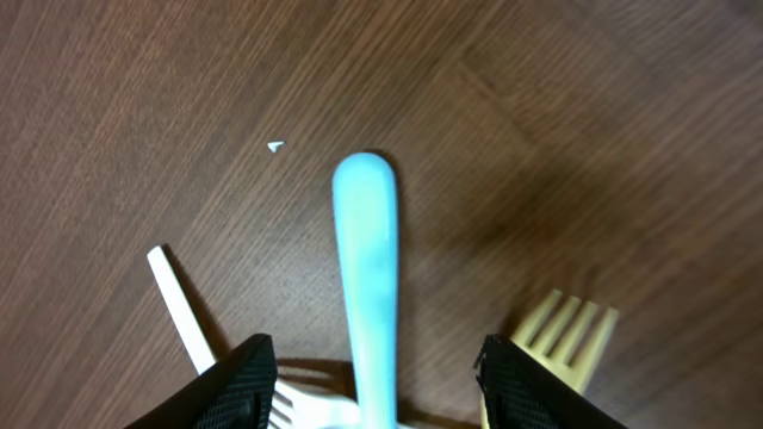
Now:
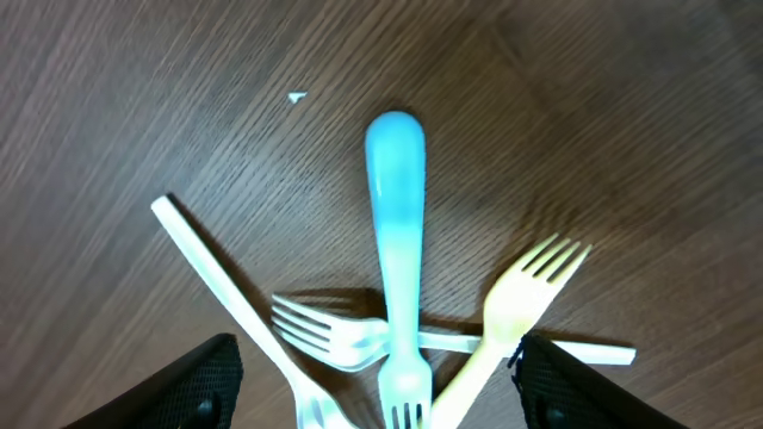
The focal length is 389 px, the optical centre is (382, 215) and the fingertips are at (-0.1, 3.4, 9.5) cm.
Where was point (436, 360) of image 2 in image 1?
out of view
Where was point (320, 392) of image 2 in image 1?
out of view
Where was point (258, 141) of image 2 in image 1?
[242, 191]
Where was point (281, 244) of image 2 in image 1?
[259, 302]
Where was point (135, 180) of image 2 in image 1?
[141, 230]
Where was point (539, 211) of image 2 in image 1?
[546, 268]
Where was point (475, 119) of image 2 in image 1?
[452, 158]
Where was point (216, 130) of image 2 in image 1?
[208, 182]
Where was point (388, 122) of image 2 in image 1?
[354, 164]
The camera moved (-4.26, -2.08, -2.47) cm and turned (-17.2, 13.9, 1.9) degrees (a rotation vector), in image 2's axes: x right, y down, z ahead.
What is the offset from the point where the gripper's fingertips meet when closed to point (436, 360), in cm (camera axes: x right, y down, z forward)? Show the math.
Same point in image 1: out of view, so can't triangulate
Depth by eye ≈ 18.5 cm
Right of the camera = (x - centre x) × depth / focal length = (436 - 382) × 18.5 / 389 = 2.6 cm
Down from the camera = (y - centre y) × depth / focal length = (360 - 215) × 18.5 / 389 = 6.9 cm
From the fingertips = (right, down, depth) - fingertips = (2.6, 6.9, 18.5) - (-0.1, 3.4, 9.5) = (2.7, 3.5, 9.0) cm
Would closing now pinch that exact spot? no
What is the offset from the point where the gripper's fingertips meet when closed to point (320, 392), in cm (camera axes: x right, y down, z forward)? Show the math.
Same point in image 1: out of view, so can't triangulate
Depth by eye ≈ 18.5 cm
Right of the camera = (x - centre x) × depth / focal length = (320 - 382) × 18.5 / 389 = -2.9 cm
Down from the camera = (y - centre y) × depth / focal length = (392 - 215) × 18.5 / 389 = 8.4 cm
From the fingertips = (right, down, depth) - fingertips = (-2.9, 8.4, 18.5) - (-0.1, 3.4, 9.5) = (-2.8, 5.0, 9.0) cm
Would closing now pinch that exact spot? no
